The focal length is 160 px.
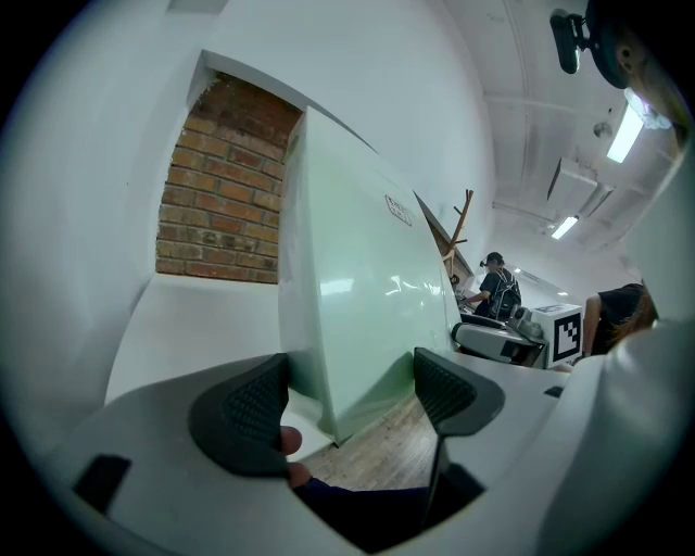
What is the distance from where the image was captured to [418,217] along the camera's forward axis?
154 mm

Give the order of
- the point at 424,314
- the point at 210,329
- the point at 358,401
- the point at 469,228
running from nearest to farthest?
the point at 358,401 → the point at 424,314 → the point at 210,329 → the point at 469,228

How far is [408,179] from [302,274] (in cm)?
86.6

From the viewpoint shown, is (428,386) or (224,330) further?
(224,330)

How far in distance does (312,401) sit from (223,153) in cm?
65.4

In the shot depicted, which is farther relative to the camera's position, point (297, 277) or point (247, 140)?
point (247, 140)

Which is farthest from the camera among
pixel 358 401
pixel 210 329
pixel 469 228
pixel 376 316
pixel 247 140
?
pixel 469 228

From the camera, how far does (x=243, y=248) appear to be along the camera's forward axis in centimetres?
54.5

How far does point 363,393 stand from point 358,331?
0.032 m

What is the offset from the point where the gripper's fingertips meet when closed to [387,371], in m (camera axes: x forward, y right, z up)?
(-0.026, 0.015, -0.001)

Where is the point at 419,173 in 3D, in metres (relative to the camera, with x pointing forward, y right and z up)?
(0.754, 0.386, 0.544)

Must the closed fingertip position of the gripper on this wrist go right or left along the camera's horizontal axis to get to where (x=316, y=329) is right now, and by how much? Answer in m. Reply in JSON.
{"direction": "left", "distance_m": 0.021}

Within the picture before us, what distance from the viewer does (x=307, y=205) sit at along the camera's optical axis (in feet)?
0.282

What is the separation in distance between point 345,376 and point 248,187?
62.5 cm

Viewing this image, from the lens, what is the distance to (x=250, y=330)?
0.392m

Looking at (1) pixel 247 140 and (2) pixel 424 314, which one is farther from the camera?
(1) pixel 247 140

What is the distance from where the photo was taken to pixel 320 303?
0.235ft

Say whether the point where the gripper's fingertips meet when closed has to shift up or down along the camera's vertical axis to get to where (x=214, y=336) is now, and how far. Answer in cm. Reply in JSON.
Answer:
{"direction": "down", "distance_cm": 9.1}

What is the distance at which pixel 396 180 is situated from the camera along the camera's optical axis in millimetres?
151

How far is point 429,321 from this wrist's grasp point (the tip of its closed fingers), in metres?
0.059

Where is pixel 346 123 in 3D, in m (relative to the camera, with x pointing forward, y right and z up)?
(0.429, 0.000, 0.502)

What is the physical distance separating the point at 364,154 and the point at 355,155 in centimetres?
1.4

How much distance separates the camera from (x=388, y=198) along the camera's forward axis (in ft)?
0.424

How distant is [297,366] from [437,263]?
0.149 metres

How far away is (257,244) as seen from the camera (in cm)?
57.4

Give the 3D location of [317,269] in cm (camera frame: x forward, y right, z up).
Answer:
(7.6, -1.4, 0.2)

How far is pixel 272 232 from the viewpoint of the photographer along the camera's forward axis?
1.938 feet
